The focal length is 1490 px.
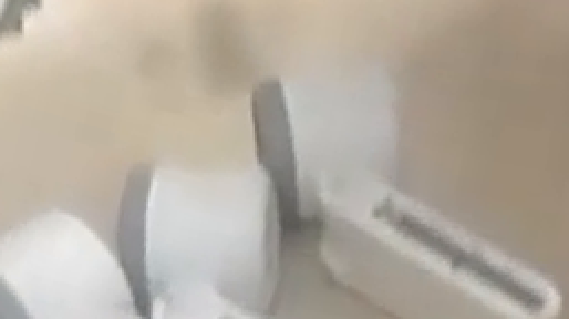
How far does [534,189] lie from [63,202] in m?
0.200

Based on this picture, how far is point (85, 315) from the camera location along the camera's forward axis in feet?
1.650

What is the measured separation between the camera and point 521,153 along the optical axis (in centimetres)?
63.2

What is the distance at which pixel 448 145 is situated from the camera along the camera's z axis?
0.644 metres

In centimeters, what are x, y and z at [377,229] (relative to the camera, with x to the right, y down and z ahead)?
(3.3, 2.5, 53.8)

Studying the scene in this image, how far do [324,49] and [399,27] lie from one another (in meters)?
0.040

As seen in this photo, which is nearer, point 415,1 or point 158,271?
point 158,271

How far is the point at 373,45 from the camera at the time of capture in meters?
0.706

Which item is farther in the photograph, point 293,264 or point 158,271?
point 293,264

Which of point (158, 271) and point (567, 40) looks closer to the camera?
point (158, 271)

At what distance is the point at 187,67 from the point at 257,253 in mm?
176

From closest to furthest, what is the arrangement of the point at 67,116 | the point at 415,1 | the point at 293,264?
the point at 293,264, the point at 67,116, the point at 415,1

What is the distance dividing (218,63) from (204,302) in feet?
0.670

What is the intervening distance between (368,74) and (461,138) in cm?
6.4

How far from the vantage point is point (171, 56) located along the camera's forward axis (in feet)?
2.271

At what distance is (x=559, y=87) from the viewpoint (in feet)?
2.194

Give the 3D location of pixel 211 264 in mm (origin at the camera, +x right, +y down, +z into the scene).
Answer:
(-26, 37, 529)

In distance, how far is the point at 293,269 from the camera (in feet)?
1.908

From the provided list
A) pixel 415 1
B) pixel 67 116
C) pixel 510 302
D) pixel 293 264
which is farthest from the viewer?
pixel 415 1

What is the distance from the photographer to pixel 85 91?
0.670 meters

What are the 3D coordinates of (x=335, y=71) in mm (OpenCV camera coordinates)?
(23, -40, 690)

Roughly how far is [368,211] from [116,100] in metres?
0.173

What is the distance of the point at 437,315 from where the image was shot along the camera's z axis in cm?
52.9
